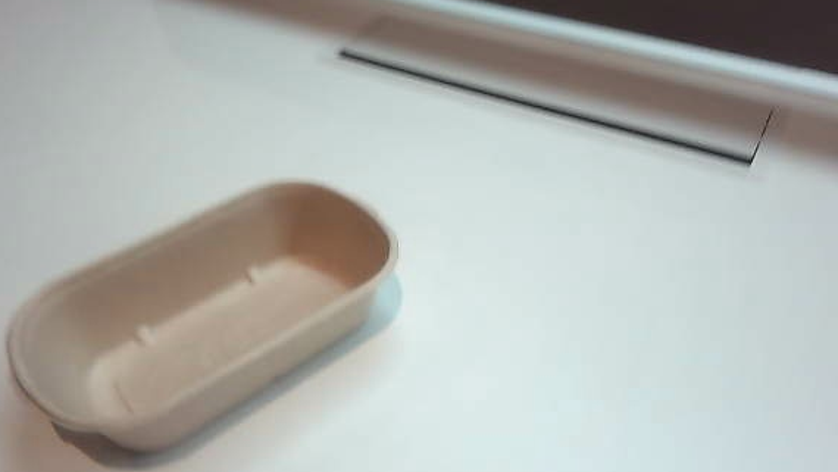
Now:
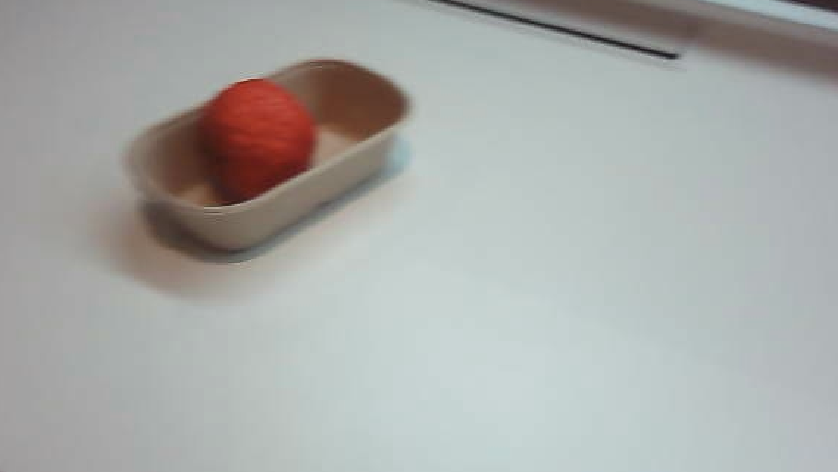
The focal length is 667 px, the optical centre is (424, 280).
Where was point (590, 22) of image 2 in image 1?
[640, 114]
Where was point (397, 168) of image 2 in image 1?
[383, 318]
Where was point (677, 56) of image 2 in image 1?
[751, 160]
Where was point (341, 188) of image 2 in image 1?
[302, 360]
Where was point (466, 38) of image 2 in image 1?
[488, 136]
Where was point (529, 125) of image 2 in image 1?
[558, 259]
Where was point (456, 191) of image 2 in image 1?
[456, 359]
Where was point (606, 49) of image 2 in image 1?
[660, 150]
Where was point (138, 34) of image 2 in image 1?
[106, 132]
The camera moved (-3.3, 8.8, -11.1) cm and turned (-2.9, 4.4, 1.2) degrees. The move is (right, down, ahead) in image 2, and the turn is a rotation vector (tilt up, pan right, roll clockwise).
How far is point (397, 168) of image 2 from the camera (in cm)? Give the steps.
Same point in image 1: (383, 318)
Lens distortion: small
With the camera's turn undone = (383, 318) rotated by (2.9, -4.4, -1.2) degrees = (332, 286)
Disparity in y = 286 - 168 = 118 px
Pixels from centre = 286 - 280 = 6 px
Depth = (focal length * move down - pixels from centre * move ahead) / disparity = (667 * 8.8 - 6 * (-11.1)) / 118 = (5869.6 - (-66.6)) / 118 = 5936.2 / 118 = 50.3 cm
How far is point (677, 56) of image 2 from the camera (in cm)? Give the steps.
Same point in image 1: (751, 160)
Lens distortion: small
With the camera's turn undone = (751, 160) rotated by (2.9, -4.4, -1.2) degrees = (690, 123)
Disparity in y = 123 - 56 = 67 px
Pixels from centre = 123 - 280 = -157 px
Depth = (focal length * move down - pixels from centre * move ahead) / disparity = (667 * 8.8 - (-157) * (-11.1)) / 67 = (5869.6 - 1742.7) / 67 = 4126.9 / 67 = 61.6 cm
